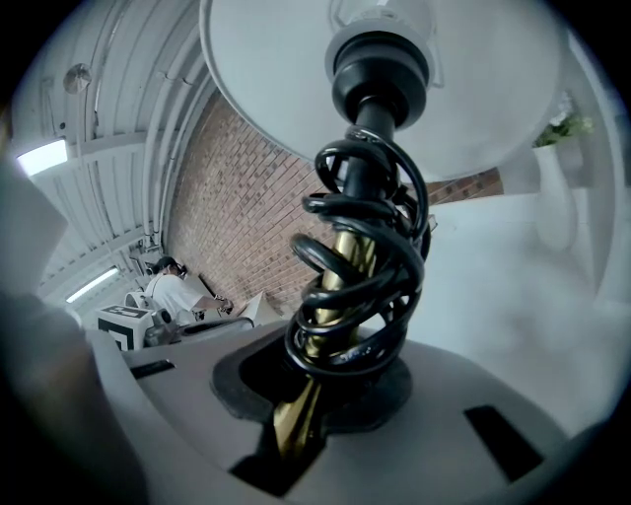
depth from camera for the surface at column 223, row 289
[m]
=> 1.968 metres
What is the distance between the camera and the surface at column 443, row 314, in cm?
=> 22.4 centimetres
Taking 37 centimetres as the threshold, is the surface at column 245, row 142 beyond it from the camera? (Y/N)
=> Y
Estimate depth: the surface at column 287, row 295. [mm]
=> 1427 millimetres
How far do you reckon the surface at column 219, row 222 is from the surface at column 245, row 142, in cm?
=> 82.8 centimetres
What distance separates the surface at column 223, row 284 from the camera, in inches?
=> 74.8 inches
